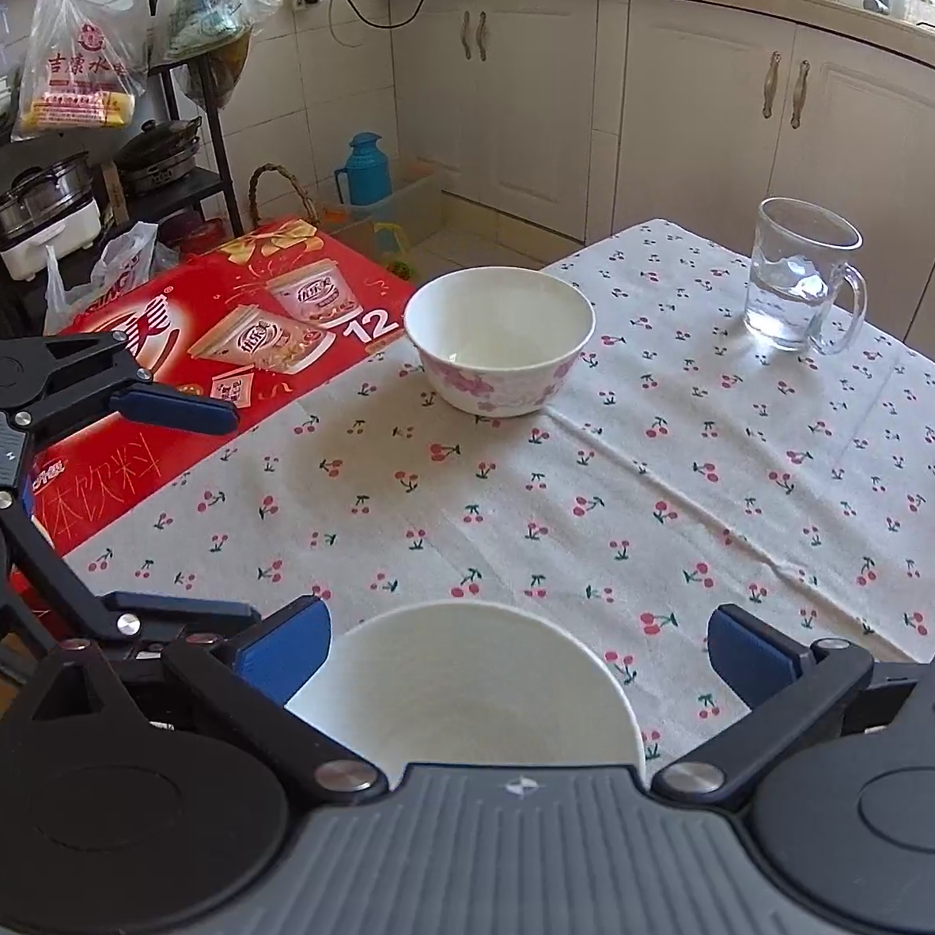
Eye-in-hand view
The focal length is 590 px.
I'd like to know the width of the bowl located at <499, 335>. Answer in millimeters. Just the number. 102
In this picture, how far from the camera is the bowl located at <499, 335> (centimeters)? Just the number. 37.9
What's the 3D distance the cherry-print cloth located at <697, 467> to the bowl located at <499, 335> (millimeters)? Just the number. 152
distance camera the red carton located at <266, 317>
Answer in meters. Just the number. 0.480
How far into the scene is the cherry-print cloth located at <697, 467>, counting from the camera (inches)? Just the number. 13.0
